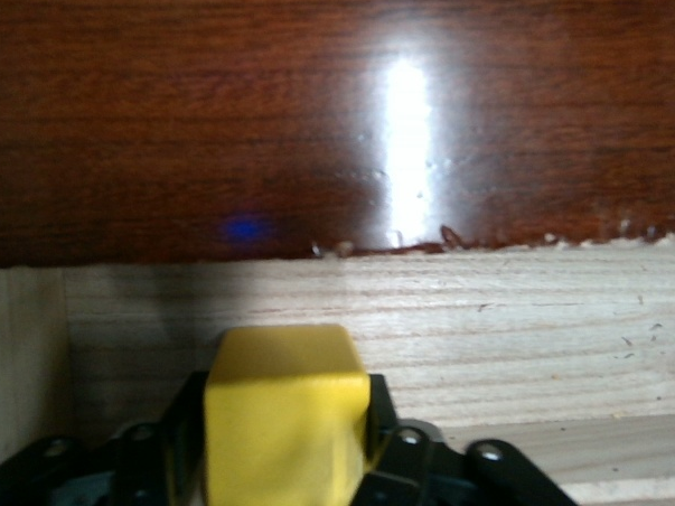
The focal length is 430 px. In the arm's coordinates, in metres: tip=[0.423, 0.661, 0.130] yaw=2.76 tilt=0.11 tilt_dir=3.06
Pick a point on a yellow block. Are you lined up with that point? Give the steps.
Yellow block: pixel (288, 387)
Going straight down, the gripper lands at: (291, 396)
Offset right in the picture ≈ -0.002 m
Offset up in the picture ≈ 0.019 m
Picture right, in the arm's axes = (cos(yaw), sin(yaw)) = (cos(2.76), sin(2.76)) = (-0.928, 0.372)
Picture up, in the arm's axes = (-sin(yaw), cos(yaw)) = (-0.372, -0.928)
Move = offset right * picture right + offset up * picture up = -0.002 * (-0.928, 0.372) + 0.019 * (-0.372, -0.928) = (-0.005, -0.018) m
Goal = tip + move = (0.423, 0.661) + (-0.005, -0.018) = (0.418, 0.643) m
Distance to move = sqrt((-0.005)^2 + (-0.018)^2) = 0.019 m
Lined up (within 0.02 m)? 0.019 < 0.02, so yes
